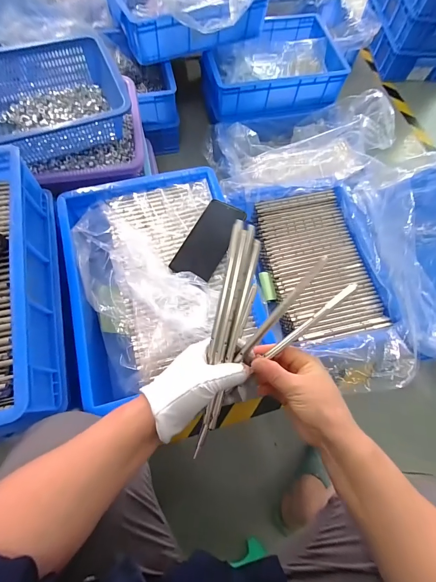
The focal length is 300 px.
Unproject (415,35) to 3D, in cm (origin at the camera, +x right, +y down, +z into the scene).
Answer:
(69.7, -90.2, 104.5)

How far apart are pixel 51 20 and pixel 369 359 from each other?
44.48 inches

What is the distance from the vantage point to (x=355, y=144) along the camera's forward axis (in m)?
0.793

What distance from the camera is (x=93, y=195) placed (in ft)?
1.902

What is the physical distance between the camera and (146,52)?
32.08 inches

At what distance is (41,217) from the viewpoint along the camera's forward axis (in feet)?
1.682

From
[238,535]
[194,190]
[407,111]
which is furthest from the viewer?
[407,111]

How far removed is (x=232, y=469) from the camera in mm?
812

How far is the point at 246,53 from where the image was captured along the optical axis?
956 millimetres

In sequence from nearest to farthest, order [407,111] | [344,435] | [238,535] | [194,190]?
[344,435]
[194,190]
[238,535]
[407,111]

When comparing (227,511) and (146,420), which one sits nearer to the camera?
(146,420)

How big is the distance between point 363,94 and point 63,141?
774mm

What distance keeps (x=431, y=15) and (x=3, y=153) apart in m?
1.366

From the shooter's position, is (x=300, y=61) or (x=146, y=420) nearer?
(x=146, y=420)

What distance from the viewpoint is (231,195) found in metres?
0.682

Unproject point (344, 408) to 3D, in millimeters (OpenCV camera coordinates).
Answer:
(123, 115, 289)

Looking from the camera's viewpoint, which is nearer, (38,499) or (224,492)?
(38,499)

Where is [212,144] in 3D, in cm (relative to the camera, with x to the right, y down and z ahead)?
(-1.8, -46.0, 93.3)

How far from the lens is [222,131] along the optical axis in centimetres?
89.9

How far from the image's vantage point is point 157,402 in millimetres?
275

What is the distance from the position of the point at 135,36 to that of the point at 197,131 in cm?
34.5

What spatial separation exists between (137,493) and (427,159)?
92.3cm

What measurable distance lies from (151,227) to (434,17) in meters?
1.248
